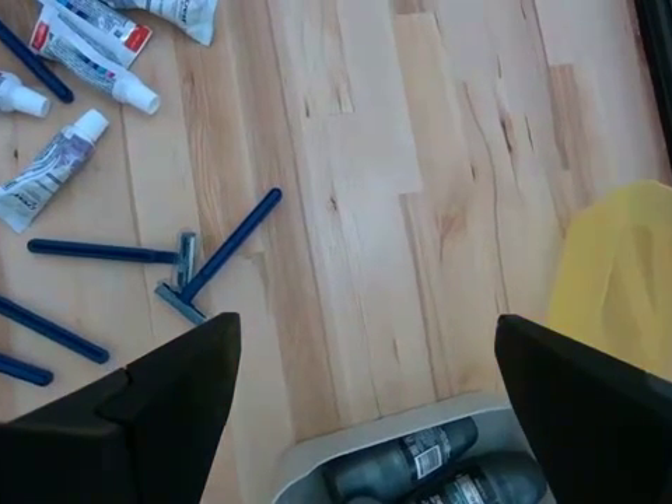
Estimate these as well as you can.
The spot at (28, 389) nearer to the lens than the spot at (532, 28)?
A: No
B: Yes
B
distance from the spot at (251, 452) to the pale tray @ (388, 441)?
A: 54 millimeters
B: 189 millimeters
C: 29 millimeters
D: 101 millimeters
D
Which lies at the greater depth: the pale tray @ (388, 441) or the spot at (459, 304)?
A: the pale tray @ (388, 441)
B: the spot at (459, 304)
B
